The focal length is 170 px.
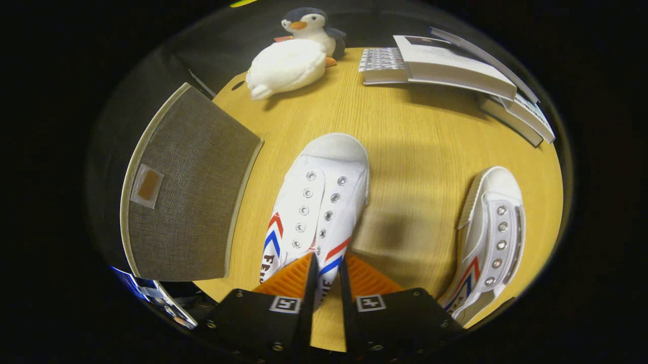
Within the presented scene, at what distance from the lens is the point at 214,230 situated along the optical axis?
18.1 centimetres

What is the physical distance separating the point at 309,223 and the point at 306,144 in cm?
13.5

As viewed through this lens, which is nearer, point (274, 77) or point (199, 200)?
point (199, 200)

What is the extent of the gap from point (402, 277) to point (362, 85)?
13.36 inches

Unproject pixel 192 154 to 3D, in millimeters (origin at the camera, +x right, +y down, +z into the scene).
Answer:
(-151, -42, 132)

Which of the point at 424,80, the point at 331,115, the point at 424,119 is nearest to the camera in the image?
the point at 424,80

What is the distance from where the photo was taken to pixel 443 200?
151 mm

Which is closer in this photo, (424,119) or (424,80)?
(424,80)

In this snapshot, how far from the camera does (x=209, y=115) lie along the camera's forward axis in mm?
138

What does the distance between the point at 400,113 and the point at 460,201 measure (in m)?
0.16

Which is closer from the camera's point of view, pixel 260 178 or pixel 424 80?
pixel 424 80

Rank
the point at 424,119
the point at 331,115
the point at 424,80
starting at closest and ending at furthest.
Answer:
the point at 424,80
the point at 424,119
the point at 331,115

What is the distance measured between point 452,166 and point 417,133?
0.07 metres

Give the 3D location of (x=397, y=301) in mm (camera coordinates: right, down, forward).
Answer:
(34, 66, 60)

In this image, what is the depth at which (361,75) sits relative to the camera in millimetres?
258

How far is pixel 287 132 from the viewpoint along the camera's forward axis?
9.58 inches

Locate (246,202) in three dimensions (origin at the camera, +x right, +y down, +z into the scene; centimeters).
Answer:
(-12.0, 2.4, 21.8)

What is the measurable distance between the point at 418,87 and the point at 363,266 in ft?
1.08

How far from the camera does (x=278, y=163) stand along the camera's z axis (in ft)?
0.74

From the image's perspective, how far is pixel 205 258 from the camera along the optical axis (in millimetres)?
160

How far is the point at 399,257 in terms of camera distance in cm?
14.5

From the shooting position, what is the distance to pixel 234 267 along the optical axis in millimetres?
192

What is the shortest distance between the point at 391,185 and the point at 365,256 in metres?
0.09
